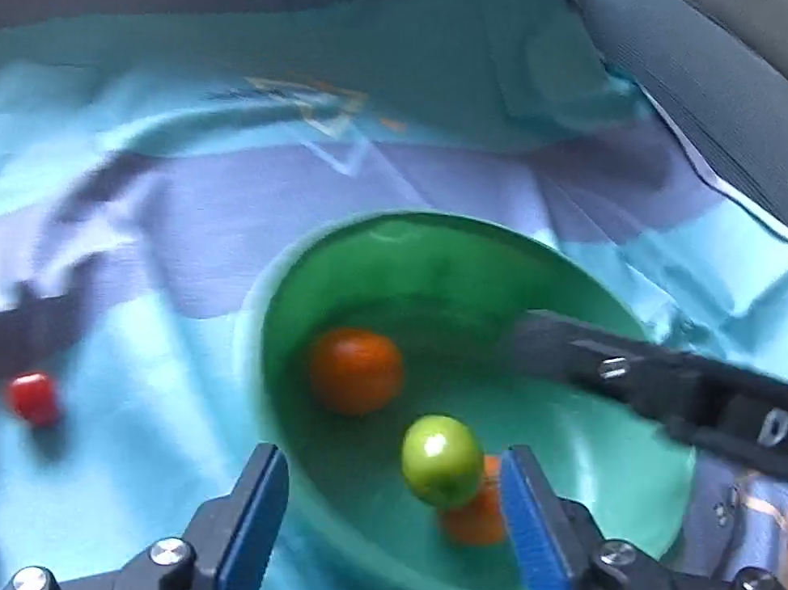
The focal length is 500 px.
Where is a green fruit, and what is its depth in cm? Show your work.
Position in the image: (440, 451)
Edges: (442, 415), (442, 509)
Span in pixels = 509 − 415 = 94 px
True span ≈ 3.9 cm
Distance = focal length × true span / span in pixels = 500 × 3.9 / 94 = 20.7 cm
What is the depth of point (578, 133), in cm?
57.1
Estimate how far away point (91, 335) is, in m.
0.22
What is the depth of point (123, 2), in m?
0.38
